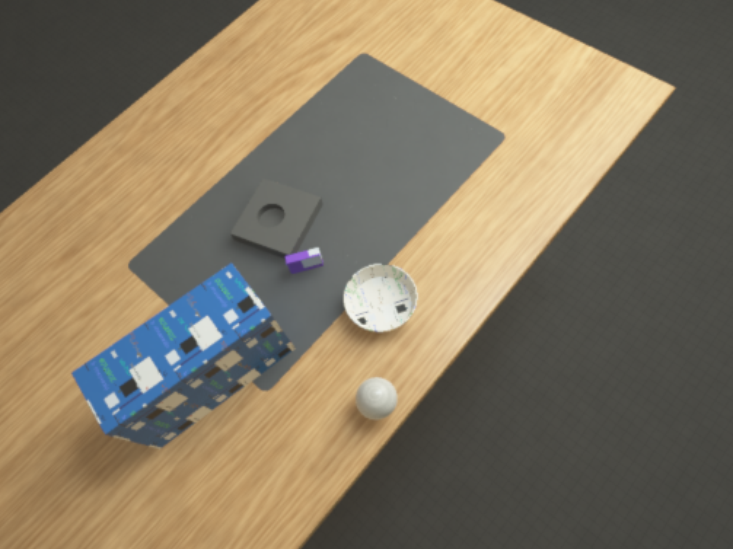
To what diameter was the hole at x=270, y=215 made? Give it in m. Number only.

0.049

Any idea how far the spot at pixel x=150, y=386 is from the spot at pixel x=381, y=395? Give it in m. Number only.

0.299

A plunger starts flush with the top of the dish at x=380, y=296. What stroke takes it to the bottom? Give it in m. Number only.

0.026

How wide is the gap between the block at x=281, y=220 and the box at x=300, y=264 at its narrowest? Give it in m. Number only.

0.010

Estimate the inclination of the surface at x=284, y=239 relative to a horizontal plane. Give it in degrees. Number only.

0

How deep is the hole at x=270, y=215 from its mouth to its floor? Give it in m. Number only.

0.015

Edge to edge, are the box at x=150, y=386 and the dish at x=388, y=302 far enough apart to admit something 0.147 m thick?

No.

